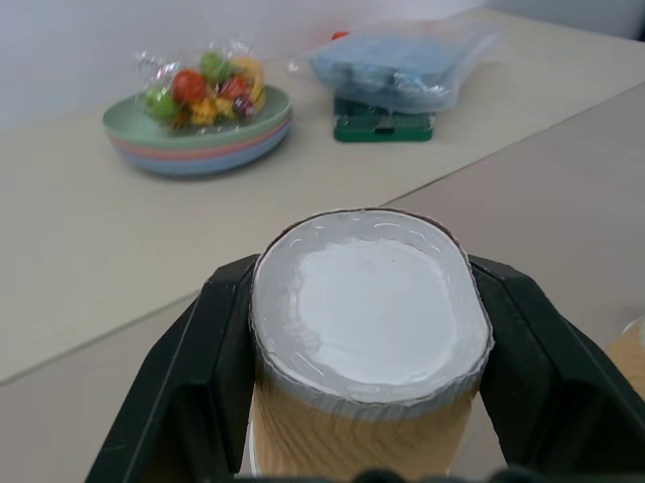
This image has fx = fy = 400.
- pixel (140, 316) depth from viewpoint: 26.0 cm
- spatial distance pixel (363, 463) to pixel (630, 315): 24.5 cm
- d(pixel (140, 316), pixel (305, 458)): 21.6 cm
- greater camera distance (pixel (344, 70), pixel (169, 299)): Pixel (344, 70)
- pixel (344, 70) distance from pixel (530, 339): 40.4 cm
- pixel (363, 463) camera distance: 7.4 cm
